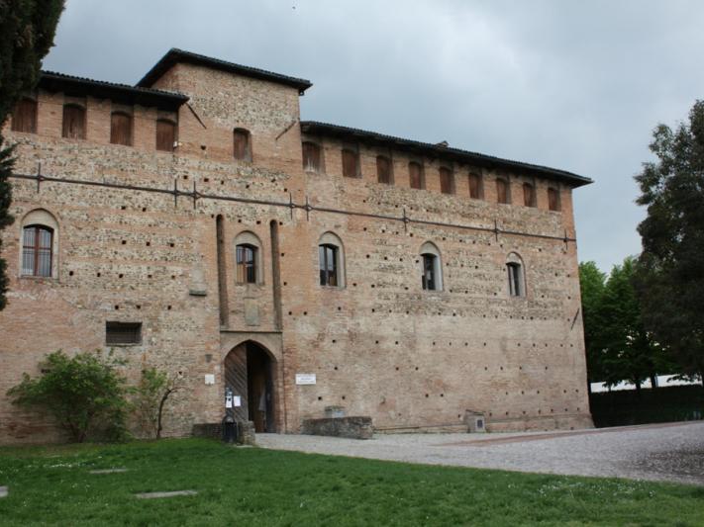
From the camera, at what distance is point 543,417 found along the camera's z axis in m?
29.4

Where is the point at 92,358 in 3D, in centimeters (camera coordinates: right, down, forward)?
(-669, 245, 2051)

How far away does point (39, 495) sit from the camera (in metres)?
10.3

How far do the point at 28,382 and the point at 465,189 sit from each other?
16683 mm

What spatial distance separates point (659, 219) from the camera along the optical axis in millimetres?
15526

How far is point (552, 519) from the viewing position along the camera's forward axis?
8152mm

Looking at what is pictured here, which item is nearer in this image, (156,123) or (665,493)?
(665,493)

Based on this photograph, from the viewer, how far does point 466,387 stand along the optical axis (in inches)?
1087

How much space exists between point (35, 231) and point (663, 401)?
3024 cm

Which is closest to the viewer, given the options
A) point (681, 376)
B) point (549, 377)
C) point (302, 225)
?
point (302, 225)

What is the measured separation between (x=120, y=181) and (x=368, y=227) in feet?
27.5

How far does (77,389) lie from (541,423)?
670 inches

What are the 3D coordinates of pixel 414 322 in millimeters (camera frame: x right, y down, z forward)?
(2104, 2004, 26887)

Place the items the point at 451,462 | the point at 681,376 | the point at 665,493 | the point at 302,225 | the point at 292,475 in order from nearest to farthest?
the point at 665,493
the point at 292,475
the point at 451,462
the point at 302,225
the point at 681,376

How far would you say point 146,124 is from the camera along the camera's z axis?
2317cm

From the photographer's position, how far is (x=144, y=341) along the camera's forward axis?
21687mm

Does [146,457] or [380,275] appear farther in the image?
[380,275]

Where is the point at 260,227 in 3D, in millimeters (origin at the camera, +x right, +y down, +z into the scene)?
(-2796, -1094, 24438)

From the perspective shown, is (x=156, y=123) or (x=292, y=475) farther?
(x=156, y=123)

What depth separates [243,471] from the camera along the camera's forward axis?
1289 centimetres

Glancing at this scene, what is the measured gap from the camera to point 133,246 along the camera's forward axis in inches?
869

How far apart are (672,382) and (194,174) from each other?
124ft

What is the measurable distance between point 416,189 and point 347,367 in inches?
281
